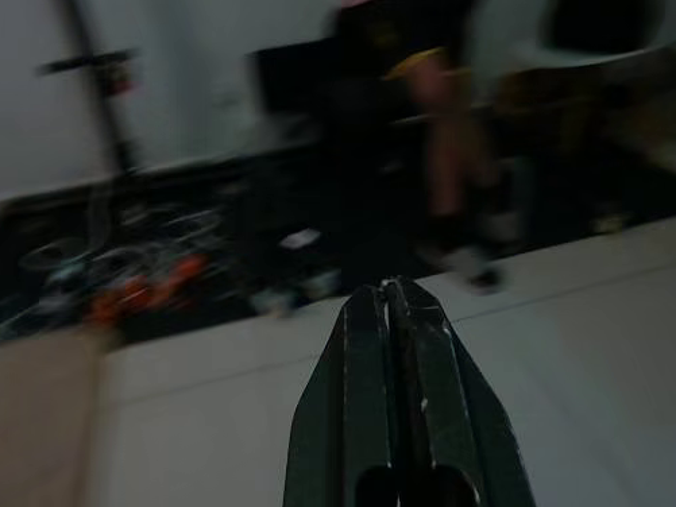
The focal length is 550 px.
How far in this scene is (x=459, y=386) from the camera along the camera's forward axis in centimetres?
7.5

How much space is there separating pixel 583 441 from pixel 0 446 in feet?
3.252

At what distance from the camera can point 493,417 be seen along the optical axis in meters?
0.073

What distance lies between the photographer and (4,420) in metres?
0.273

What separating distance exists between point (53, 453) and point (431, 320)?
0.760 feet

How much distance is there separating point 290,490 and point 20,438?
24.1 cm

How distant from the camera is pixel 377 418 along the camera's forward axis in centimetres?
7.2

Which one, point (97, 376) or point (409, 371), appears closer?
point (409, 371)

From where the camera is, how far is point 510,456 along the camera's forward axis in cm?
6.8

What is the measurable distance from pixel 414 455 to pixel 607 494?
3.412 ft

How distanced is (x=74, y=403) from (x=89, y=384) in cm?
1.1

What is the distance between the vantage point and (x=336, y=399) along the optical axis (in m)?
0.076

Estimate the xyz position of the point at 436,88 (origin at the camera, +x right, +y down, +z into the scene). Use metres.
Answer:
(0.208, -0.351, 1.159)

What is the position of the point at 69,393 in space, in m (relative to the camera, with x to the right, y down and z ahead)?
(-0.133, 0.069, 0.280)

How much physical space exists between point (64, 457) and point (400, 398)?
0.747ft

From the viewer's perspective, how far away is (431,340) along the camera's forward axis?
8.3 centimetres

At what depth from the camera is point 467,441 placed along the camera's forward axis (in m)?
0.069

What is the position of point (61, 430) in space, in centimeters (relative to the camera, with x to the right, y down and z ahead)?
(-12.9, 8.2, 26.3)

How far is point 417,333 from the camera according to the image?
85mm
